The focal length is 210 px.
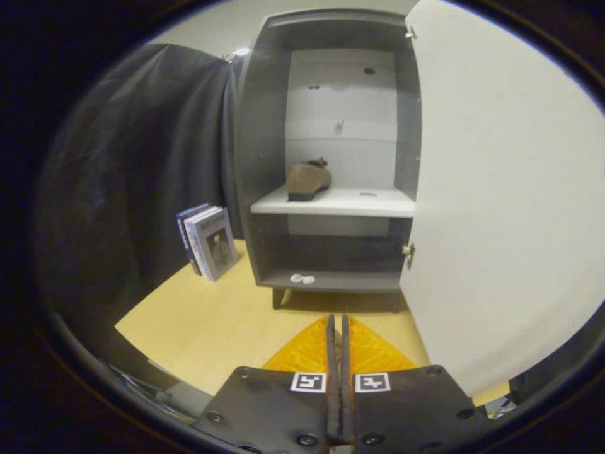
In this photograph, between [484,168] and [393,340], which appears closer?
[484,168]

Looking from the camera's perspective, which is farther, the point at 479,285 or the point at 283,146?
the point at 283,146

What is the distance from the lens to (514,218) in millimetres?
103

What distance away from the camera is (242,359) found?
0.361 m

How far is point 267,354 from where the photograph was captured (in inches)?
14.77

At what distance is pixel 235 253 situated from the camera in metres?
0.750

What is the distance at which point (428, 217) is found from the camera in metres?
0.289

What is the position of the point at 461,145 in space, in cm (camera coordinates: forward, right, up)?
(18.1, 18.9, 12.1)

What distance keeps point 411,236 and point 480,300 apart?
23.3 centimetres

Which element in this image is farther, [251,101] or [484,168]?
[251,101]

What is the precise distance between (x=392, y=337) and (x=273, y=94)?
0.747m

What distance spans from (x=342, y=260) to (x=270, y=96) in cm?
52.2

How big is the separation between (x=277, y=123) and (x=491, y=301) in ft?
2.014

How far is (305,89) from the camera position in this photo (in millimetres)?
520

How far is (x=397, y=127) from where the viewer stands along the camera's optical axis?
494 millimetres

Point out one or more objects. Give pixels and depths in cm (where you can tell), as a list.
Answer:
- white shelf (342,203): 39.4 cm
- shoe cabinet (261,157): 42.7 cm
- cabinet door (520,201)
- wooden floor (210,321): 47.3 cm

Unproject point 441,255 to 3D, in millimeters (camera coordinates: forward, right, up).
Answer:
(238, 192, -44)

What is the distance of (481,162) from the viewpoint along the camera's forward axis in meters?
0.146
